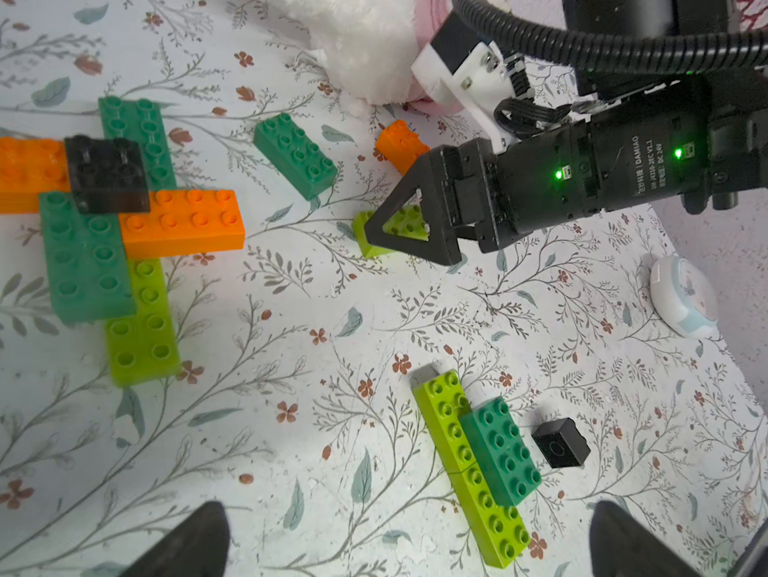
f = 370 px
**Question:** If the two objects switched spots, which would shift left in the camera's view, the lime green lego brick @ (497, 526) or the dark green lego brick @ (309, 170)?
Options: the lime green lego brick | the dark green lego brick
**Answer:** the lime green lego brick

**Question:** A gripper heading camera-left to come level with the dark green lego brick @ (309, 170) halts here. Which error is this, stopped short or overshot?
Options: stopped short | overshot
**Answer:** stopped short

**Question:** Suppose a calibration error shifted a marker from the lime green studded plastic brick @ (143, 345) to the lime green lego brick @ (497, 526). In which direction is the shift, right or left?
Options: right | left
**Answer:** right

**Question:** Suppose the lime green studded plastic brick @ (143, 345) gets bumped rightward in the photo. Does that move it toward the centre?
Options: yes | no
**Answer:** yes

